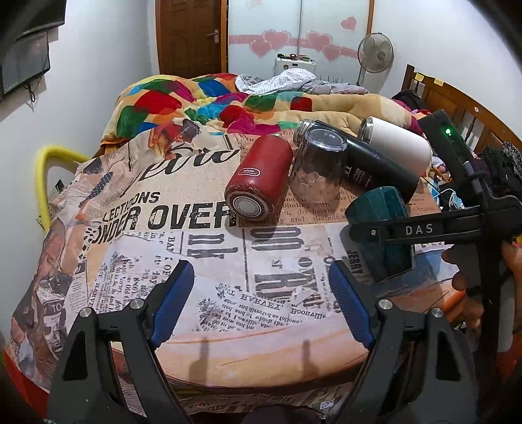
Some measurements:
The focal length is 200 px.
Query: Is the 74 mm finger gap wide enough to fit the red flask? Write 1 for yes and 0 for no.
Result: 1
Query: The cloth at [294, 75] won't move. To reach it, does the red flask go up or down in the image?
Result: up
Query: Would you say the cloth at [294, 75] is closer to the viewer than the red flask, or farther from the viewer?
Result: farther
